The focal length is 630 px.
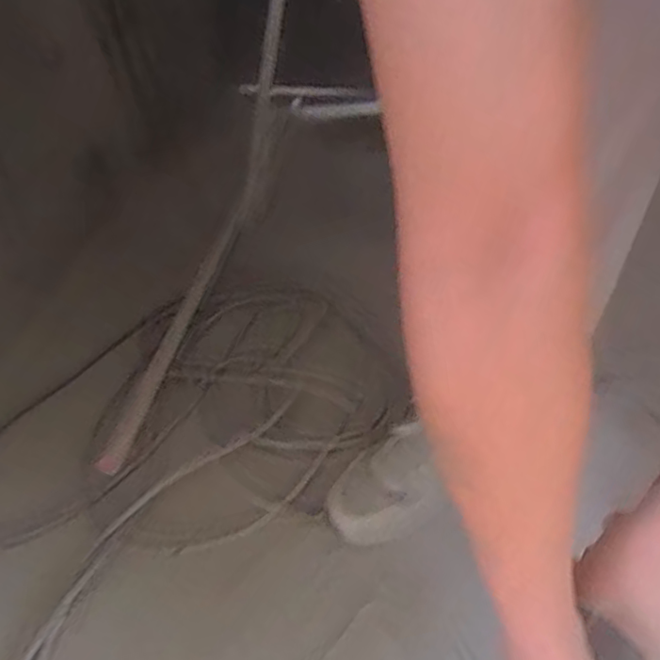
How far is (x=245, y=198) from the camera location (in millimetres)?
1350

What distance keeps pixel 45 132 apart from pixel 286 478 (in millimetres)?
910

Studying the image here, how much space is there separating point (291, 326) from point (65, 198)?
0.625 metres

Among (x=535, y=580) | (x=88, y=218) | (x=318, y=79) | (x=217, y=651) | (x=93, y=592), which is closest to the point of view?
(x=535, y=580)

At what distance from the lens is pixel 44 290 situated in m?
1.257

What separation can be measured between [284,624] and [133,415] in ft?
1.273

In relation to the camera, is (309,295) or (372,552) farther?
(309,295)

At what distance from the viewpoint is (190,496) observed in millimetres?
765

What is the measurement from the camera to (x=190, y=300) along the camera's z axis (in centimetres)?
115.7

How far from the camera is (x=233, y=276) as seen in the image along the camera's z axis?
1.216 meters

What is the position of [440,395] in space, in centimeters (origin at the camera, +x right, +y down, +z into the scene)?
(5.3, 3.2, 29.8)

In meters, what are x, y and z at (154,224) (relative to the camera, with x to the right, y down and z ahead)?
(-0.454, -0.273, 1.733)

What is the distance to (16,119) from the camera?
1194 mm

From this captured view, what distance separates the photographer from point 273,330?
103.6cm

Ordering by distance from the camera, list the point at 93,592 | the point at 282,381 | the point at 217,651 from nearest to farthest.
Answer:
the point at 217,651 < the point at 93,592 < the point at 282,381

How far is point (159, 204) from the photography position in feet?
5.780

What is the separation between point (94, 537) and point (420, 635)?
386 millimetres

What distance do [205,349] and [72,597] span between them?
0.431 m

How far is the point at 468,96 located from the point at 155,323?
932 millimetres

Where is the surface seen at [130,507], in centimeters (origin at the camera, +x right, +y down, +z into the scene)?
(-23.1, 20.9, 76.0)

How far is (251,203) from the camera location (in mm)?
1349

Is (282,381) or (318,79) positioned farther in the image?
(318,79)

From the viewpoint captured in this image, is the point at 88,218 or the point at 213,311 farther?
the point at 88,218
